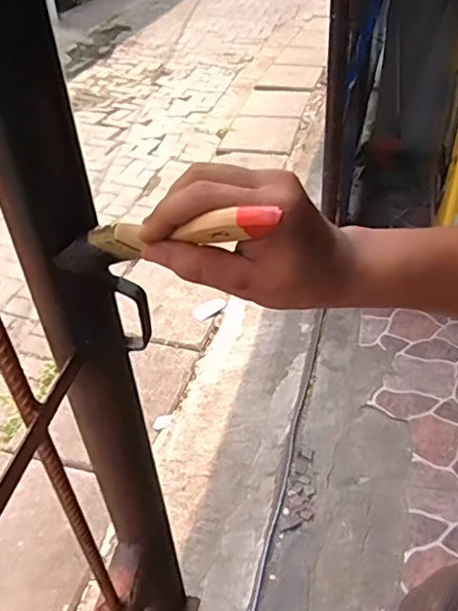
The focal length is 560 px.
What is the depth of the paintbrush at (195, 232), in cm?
31.7
